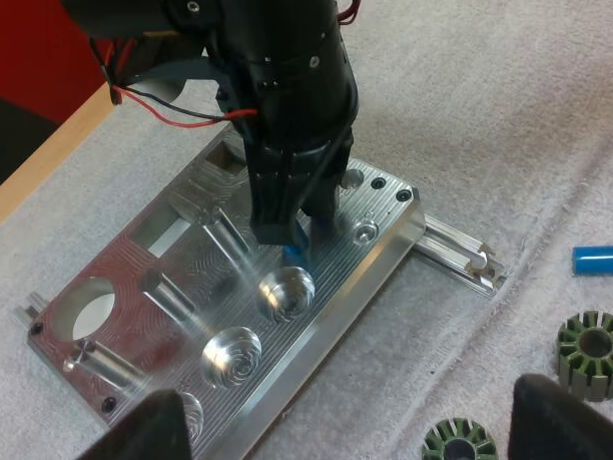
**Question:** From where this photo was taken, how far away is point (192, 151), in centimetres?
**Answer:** 58.9 cm.

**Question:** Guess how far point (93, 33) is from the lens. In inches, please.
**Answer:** 11.5 in.

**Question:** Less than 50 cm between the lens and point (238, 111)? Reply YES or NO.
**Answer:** YES.

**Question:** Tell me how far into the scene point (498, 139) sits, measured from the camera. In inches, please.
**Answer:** 19.1 in.

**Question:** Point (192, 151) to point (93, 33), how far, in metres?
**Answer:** 0.296 m.

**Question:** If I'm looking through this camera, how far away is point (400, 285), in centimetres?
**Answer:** 43.9 cm.

